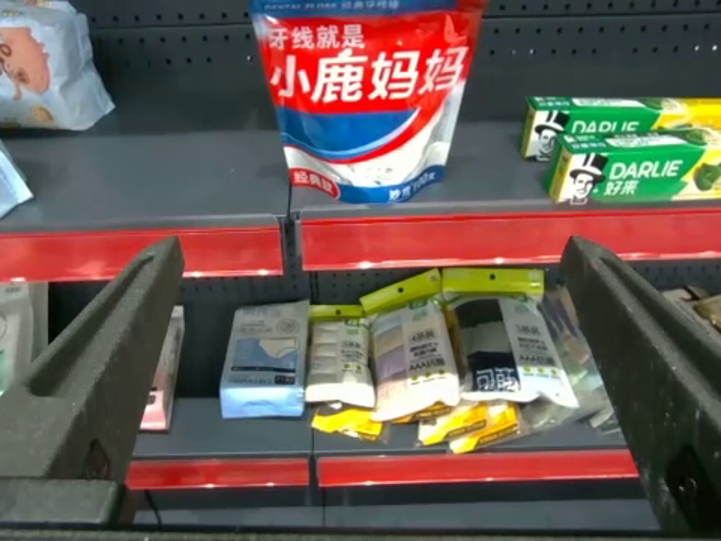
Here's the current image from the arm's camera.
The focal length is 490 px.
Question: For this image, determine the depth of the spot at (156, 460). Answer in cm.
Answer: roughly 68.6 cm

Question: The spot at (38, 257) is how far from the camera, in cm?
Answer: roughly 38.0 cm

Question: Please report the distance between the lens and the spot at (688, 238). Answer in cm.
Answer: roughly 40.4 cm

